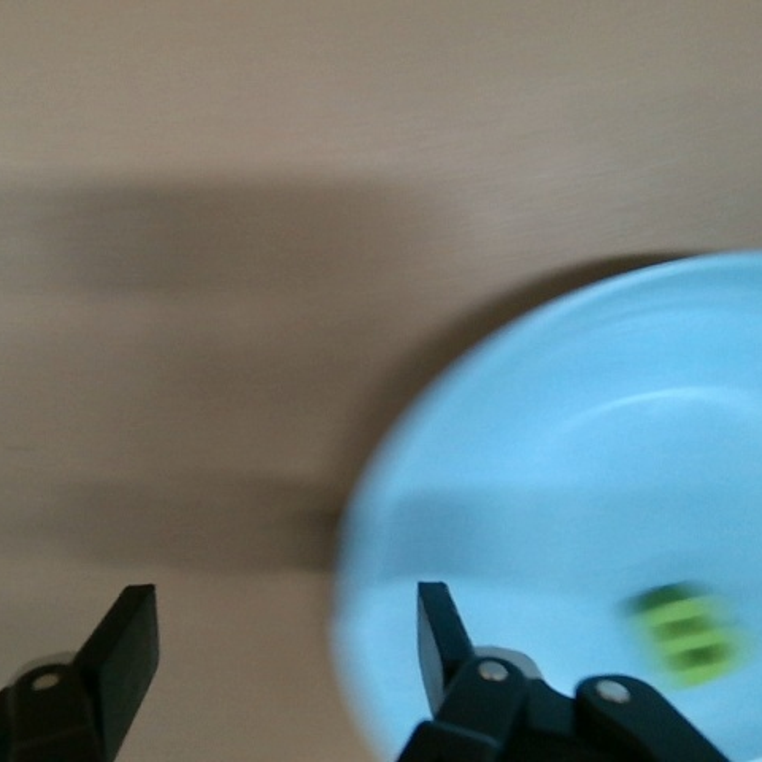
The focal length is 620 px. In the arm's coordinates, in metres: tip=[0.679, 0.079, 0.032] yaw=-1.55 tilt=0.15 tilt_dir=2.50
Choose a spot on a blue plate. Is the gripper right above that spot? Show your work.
Blue plate: pixel (627, 445)
Going straight down, the gripper lands at: (301, 541)
Error right in the picture ≈ 0.096 m
Error up in the picture ≈ 0.037 m
Picture right, in the arm's axes = (cos(yaw), sin(yaw)) = (cos(-1.55), sin(-1.55)) = (0.021, -1.000)
Picture up, in the arm's axes = (-sin(yaw), cos(yaw)) = (1.000, 0.021)
Move = error right × picture right + error up × picture up = 0.096 × (0.021, -1.000) + 0.037 × (1.000, 0.021) = (0.039, -0.095) m
Target = tip + move = (0.679, 0.079) + (0.039, -0.095) = (0.718, -0.016) m
Distance to move = √(0.039² + (-0.095)²) = 0.103 m
Lined up (within 0.02 m)? 0.103 ≥ 0.02, so no
